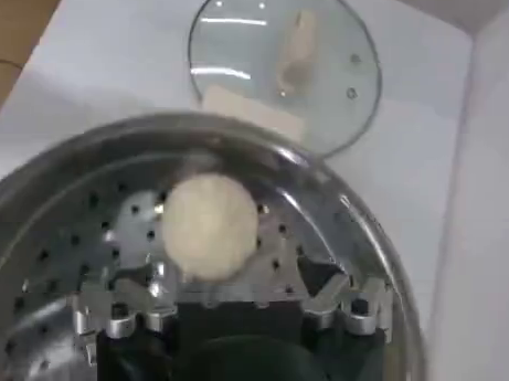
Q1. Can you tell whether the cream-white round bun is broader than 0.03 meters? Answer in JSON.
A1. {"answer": true}

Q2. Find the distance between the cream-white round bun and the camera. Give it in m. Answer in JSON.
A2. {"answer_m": 0.242}

